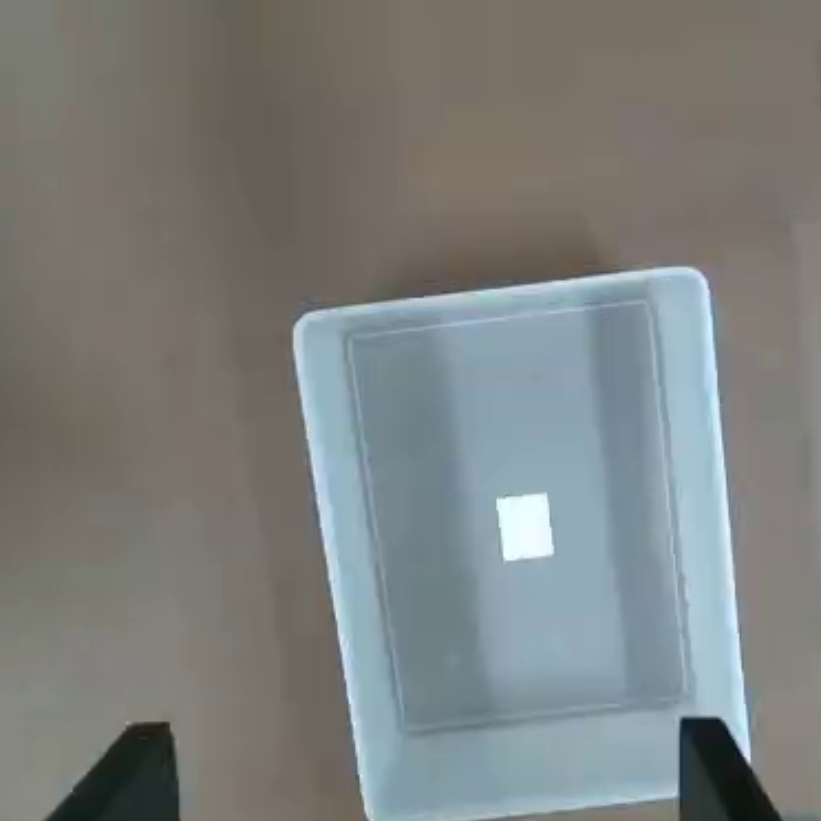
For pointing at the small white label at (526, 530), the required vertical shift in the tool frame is down.
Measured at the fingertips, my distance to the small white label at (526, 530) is 450 millimeters.
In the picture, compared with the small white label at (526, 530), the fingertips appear lower.
